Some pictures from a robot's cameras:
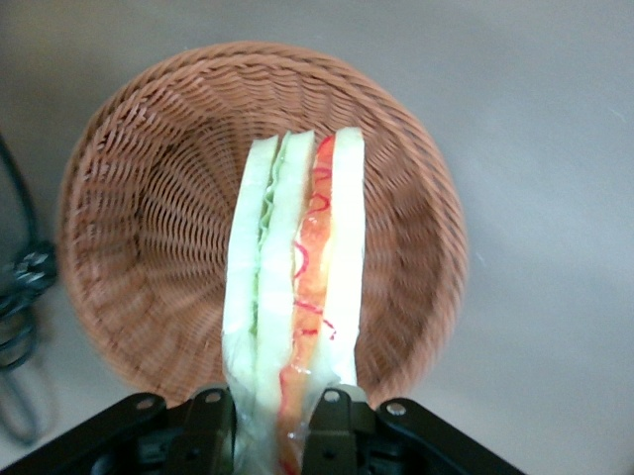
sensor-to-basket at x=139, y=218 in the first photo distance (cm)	31.5
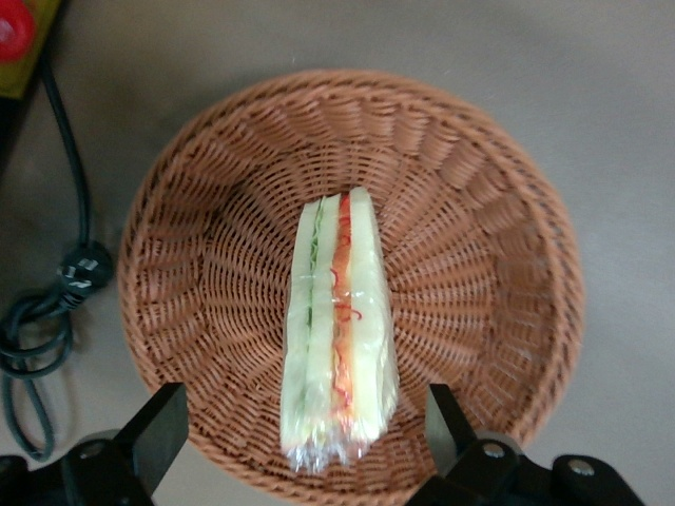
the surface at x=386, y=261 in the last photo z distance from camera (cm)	27.7
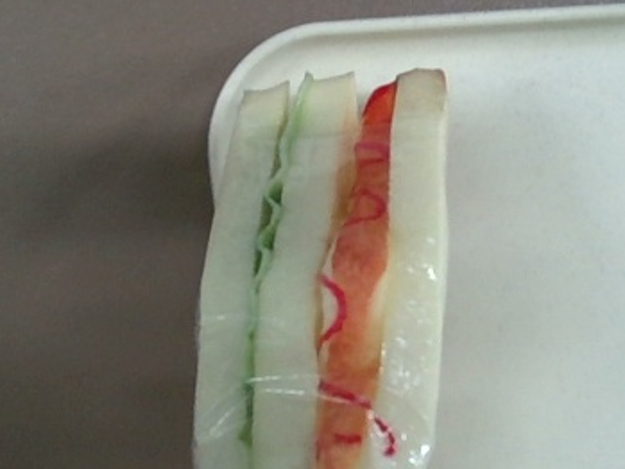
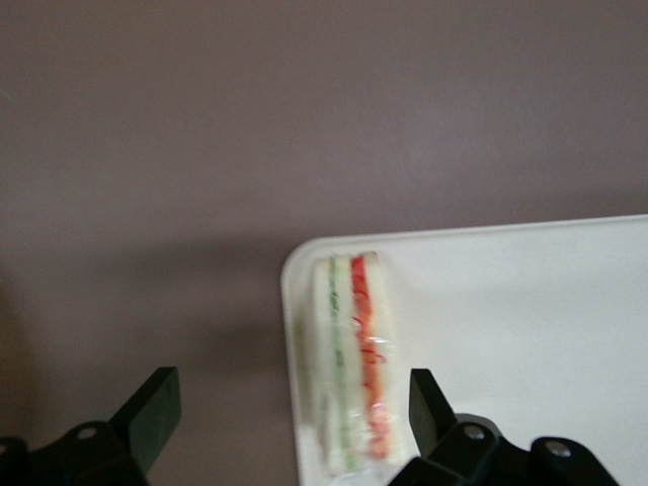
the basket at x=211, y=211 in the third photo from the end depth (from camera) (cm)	29.2
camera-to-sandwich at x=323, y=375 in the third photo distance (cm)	12.7
